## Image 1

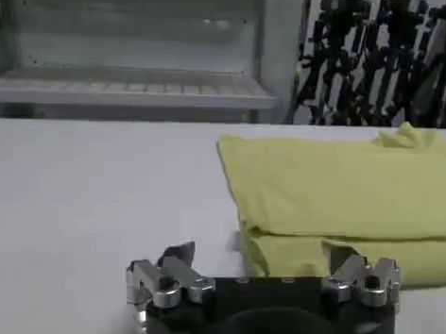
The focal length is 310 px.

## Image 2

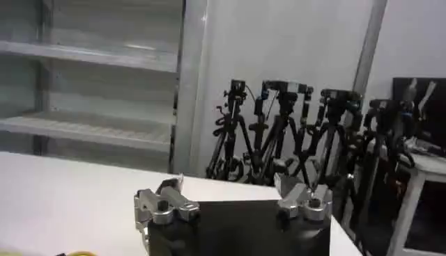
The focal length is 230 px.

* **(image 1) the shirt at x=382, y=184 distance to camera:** 38.3 cm
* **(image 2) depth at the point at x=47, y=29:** 135.0 cm
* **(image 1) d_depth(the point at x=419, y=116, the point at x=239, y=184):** 101.2 cm
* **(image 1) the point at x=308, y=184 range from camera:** 37.3 cm
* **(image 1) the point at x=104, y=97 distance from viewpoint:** 93.2 cm
